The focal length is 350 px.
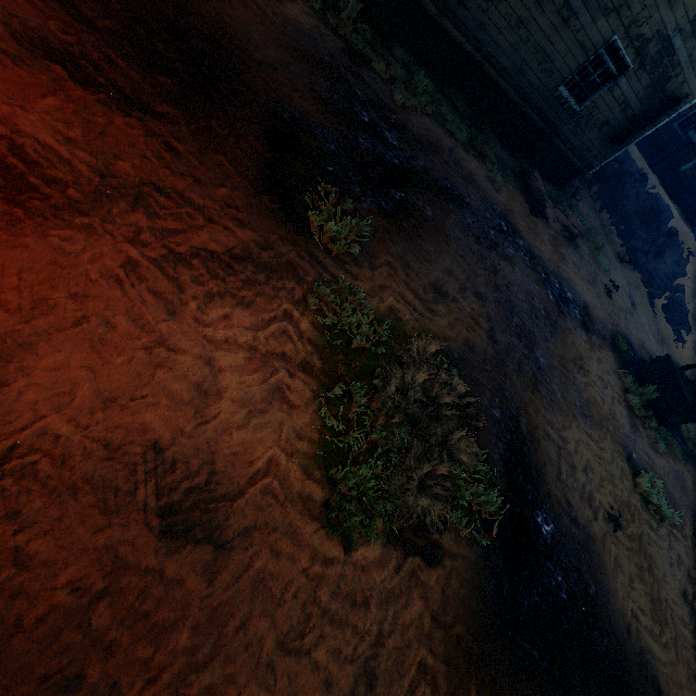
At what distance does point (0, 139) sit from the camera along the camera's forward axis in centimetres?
246

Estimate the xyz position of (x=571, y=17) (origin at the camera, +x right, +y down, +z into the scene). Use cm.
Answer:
(565, -834, 880)

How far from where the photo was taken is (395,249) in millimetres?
5012

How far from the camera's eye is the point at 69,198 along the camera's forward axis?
258cm

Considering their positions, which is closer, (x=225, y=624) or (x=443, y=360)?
(x=225, y=624)

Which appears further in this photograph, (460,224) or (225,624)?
(460,224)

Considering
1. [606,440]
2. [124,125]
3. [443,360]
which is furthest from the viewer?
[606,440]

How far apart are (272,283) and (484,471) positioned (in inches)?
126

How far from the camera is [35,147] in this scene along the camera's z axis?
8.47 feet

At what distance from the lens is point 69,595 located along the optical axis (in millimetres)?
1808

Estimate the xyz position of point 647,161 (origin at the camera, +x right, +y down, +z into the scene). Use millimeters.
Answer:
(18429, -11472, 21406)

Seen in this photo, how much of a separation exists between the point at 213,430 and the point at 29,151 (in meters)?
2.45

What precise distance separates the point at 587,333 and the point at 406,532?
831 cm

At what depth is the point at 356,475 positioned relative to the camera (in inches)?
122

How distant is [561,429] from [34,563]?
648cm

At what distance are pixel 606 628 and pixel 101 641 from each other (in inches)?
220

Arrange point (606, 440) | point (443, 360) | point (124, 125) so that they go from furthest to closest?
point (606, 440), point (443, 360), point (124, 125)

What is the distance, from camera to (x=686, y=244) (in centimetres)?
1678

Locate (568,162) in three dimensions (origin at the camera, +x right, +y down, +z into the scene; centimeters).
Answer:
(838, -706, 1324)

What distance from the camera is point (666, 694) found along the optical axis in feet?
15.1

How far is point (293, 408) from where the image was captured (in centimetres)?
303

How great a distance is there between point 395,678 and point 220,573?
1.60m
